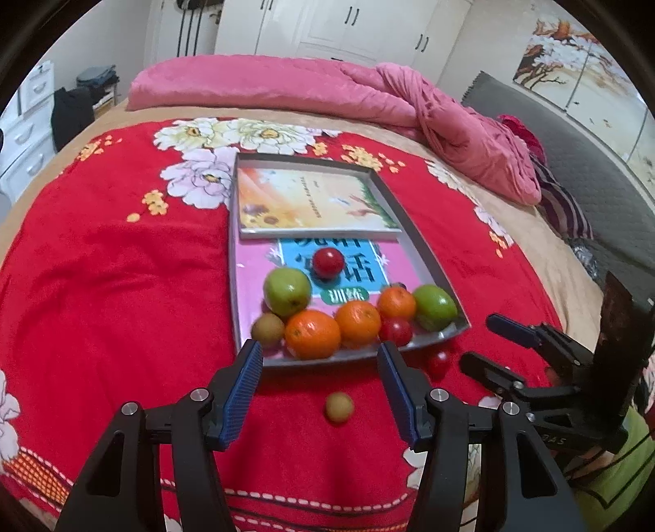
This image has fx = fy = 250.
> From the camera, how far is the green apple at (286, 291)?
18.6 cm
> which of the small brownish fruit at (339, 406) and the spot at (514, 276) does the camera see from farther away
the spot at (514, 276)
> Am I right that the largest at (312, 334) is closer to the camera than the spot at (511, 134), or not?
yep
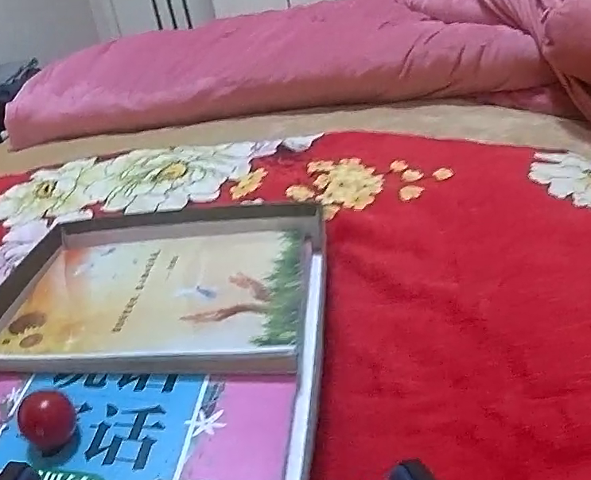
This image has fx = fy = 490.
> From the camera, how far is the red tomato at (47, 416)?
19.9 cm
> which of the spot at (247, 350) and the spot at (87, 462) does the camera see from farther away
the spot at (247, 350)
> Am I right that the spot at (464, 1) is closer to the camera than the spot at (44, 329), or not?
nope
